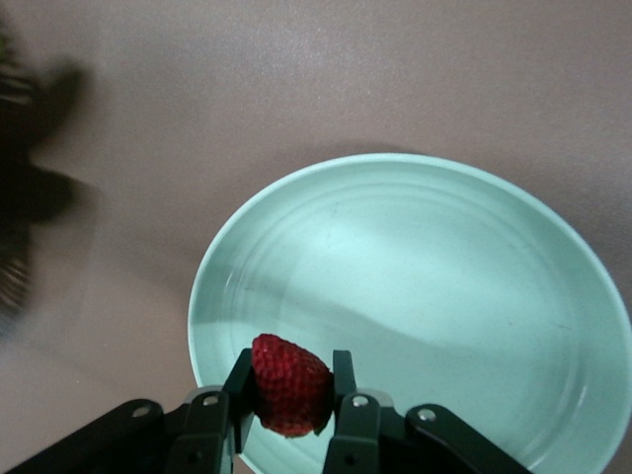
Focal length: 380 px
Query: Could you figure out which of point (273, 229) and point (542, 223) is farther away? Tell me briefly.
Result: Looks like point (273, 229).
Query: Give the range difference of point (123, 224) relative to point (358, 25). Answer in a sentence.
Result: Point (123, 224) sits 2.3 inches further back.
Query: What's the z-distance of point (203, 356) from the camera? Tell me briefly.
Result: About 8.0 inches.
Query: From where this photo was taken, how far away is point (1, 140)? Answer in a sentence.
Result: Point (1, 140) sits about 8.9 inches away.
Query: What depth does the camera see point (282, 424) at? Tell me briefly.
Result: Around 5.2 inches.
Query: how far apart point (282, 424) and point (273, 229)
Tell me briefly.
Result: 3.5 inches or so.
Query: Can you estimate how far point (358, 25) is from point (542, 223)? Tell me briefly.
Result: About 4.4 inches, straight-line.
